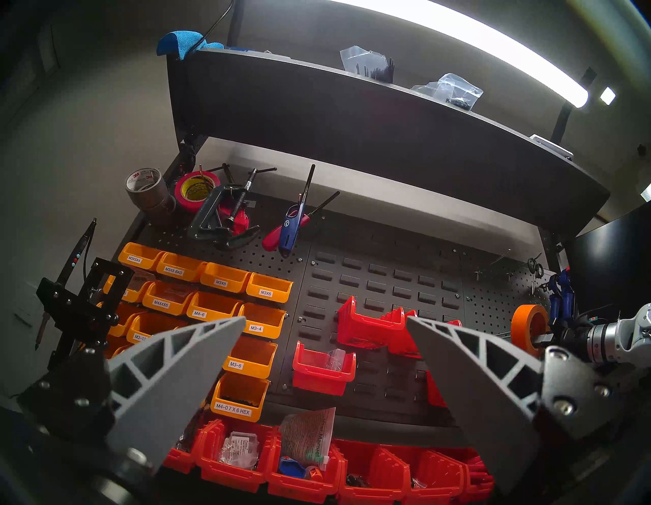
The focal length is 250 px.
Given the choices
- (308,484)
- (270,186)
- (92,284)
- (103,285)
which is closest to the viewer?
(308,484)

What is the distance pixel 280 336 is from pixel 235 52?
71.1cm

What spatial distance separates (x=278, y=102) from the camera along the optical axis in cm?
65.3

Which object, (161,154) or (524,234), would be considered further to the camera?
(524,234)

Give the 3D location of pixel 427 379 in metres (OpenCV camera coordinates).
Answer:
(0.244, 0.298, 0.555)

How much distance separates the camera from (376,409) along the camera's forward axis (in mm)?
516

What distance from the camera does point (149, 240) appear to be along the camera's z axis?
616mm

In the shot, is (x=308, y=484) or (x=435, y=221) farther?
(x=435, y=221)

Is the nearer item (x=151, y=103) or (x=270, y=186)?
(x=270, y=186)

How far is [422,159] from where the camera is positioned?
0.733 meters

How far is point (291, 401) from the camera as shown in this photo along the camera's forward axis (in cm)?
50.0

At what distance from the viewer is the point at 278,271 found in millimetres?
632

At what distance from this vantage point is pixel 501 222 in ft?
3.301

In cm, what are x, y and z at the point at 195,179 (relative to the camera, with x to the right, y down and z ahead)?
(-32.9, -18.8, 60.2)

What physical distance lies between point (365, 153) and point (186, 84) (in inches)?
22.36

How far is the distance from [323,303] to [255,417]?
287mm

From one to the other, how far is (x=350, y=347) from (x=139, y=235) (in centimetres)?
62.9

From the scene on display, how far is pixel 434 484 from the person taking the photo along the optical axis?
0.360 m

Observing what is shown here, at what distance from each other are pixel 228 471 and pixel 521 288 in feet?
2.986

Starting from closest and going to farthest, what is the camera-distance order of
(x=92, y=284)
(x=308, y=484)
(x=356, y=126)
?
(x=308, y=484)
(x=92, y=284)
(x=356, y=126)

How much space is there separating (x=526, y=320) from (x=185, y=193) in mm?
832

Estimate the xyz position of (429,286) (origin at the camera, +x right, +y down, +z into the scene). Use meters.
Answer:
(0.295, 0.092, 0.680)

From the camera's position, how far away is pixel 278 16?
2.956 ft
